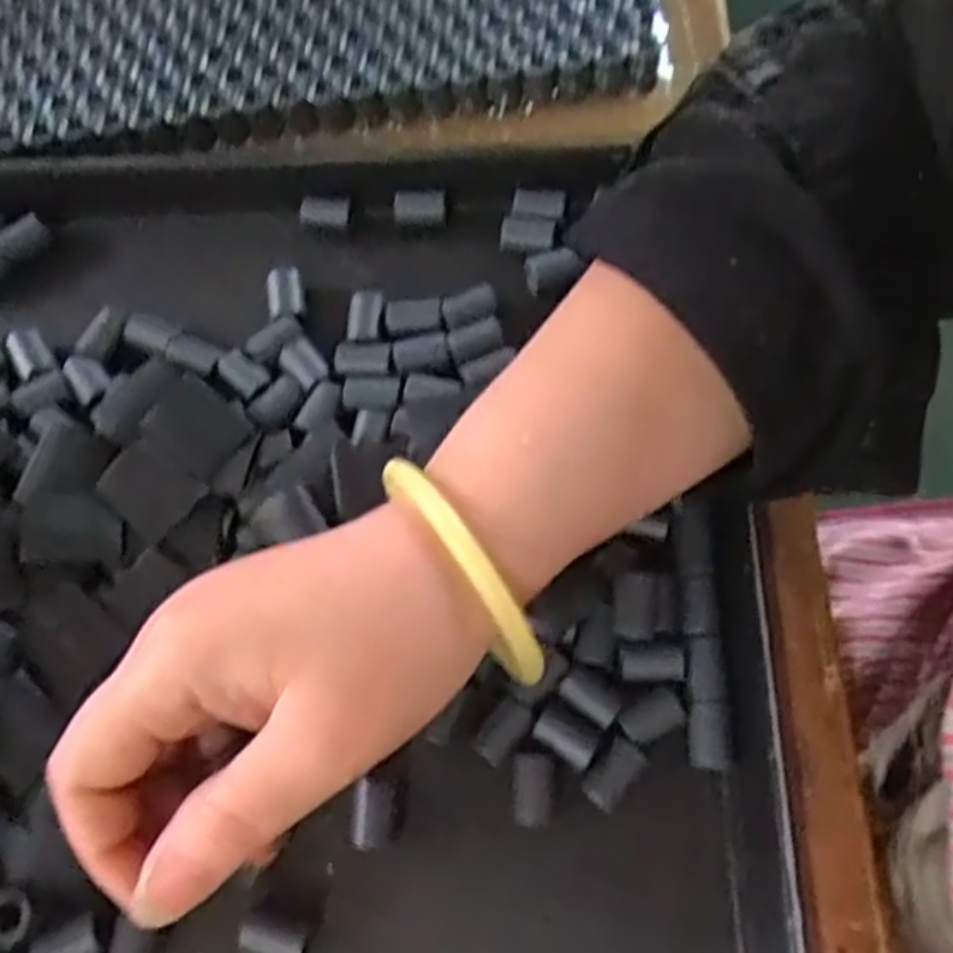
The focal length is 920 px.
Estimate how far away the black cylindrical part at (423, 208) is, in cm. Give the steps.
Endpoints: (393, 208), (446, 208)
True size ≈ 2.1 cm
Size in the image = 446 − 393 = 53 px
Distance from the camera = focal length × true size / size in the image = 920 × 2.1 / 53 = 36.5 cm
